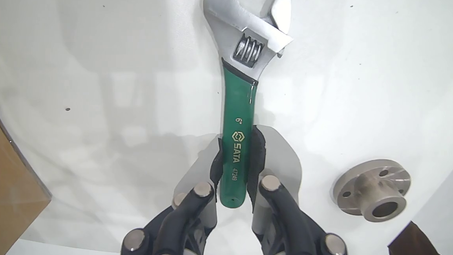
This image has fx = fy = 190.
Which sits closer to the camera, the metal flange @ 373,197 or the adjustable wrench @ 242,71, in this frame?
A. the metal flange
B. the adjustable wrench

B

